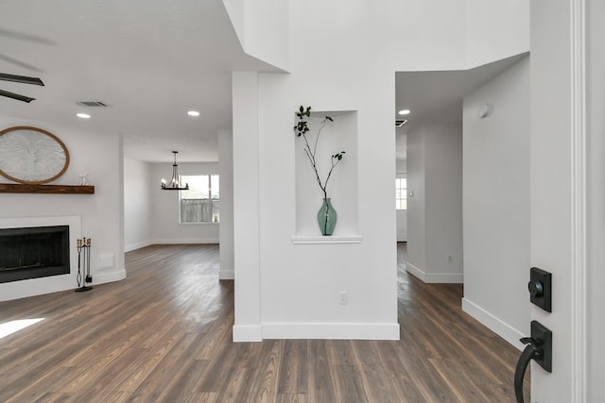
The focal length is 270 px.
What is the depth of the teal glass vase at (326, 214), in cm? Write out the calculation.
Opposite edges: (327, 197), (327, 236)
Actual span ≈ 37.4 cm
Apparent span = 236 - 197 = 39 px
Depth = focal length × actual span / apparent span = 270 × 37.4 / 39 = 258.9 cm
